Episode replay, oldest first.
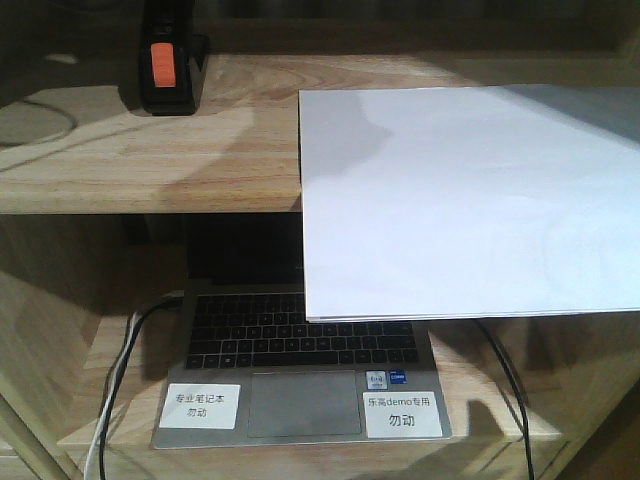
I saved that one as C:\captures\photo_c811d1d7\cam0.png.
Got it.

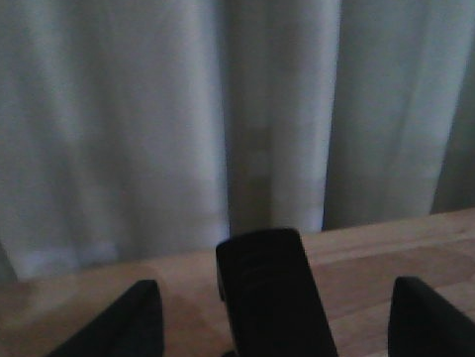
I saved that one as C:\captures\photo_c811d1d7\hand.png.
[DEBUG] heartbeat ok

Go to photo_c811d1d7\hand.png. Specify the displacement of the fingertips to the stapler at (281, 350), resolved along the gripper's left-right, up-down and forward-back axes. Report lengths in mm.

right: 2 millimeters, then down: 48 millimeters, then forward: 43 millimeters

